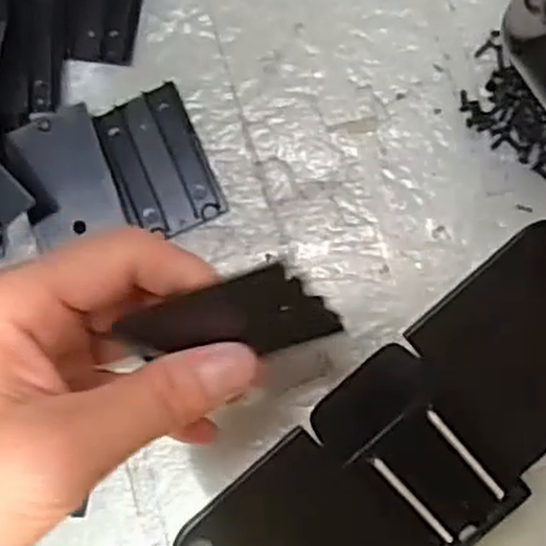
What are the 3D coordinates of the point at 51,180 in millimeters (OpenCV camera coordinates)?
(-85, -35, 304)

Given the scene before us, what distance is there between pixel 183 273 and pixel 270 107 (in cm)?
10.9

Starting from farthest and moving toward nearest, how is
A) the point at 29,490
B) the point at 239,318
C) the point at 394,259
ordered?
the point at 394,259 > the point at 239,318 > the point at 29,490

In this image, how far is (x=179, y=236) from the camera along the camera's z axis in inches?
11.86

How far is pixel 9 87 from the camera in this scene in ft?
0.992

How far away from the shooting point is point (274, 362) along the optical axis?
0.957 ft

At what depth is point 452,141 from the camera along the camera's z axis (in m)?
0.297

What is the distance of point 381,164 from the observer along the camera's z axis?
298 mm

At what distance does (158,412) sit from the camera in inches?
8.18

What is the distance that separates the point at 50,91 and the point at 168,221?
6.8 centimetres

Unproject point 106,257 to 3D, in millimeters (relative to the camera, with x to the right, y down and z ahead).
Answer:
(-45, -4, 215)

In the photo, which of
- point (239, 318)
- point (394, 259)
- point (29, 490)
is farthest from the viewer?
point (394, 259)

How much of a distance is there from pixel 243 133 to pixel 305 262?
0.181 ft

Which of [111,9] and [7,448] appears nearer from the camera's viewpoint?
[7,448]

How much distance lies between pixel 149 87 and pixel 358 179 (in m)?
0.088

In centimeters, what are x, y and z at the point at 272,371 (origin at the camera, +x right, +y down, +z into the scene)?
(0.0, 3.7, 29.3)

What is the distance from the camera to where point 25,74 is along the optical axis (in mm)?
304

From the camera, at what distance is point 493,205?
292 millimetres

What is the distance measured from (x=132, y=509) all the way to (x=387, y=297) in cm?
12.4

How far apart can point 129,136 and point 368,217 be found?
96mm

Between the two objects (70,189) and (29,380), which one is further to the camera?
(70,189)

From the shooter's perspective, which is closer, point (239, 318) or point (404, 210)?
point (239, 318)

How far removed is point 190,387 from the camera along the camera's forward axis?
0.210m
